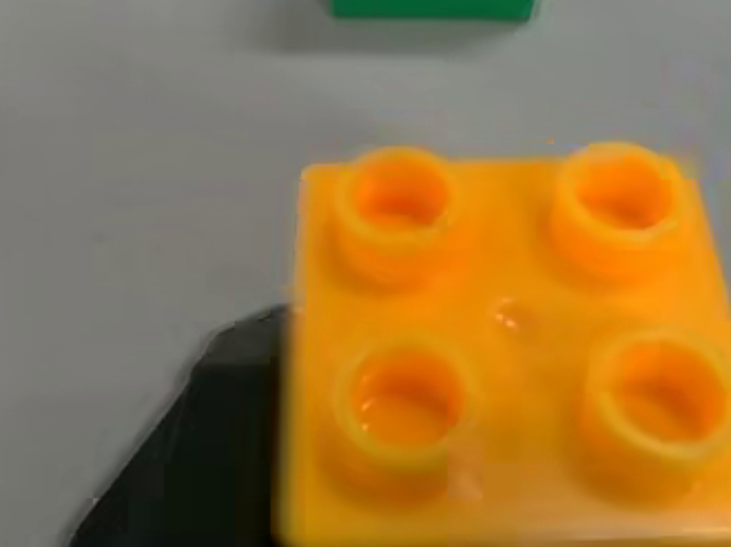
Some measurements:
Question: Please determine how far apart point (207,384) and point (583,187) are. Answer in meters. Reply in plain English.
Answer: The straight-line distance between point (207,384) and point (583,187) is 0.037 meters.

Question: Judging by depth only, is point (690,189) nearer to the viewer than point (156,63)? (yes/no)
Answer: Yes.

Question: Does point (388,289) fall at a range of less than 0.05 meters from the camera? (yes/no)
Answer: No.

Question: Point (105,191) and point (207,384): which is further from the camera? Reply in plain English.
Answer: When point (105,191) and point (207,384) are compared by camera distance, the farther is point (105,191).

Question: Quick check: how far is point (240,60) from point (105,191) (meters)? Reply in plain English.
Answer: Measured point to point, point (240,60) and point (105,191) are 0.029 meters apart.

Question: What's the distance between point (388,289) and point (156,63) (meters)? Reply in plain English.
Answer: The segment joining point (388,289) and point (156,63) has a length of 0.075 meters.

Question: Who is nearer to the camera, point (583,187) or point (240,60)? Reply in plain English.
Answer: In this photo, of point (583,187) and point (240,60), the one closer to the camera is point (583,187).

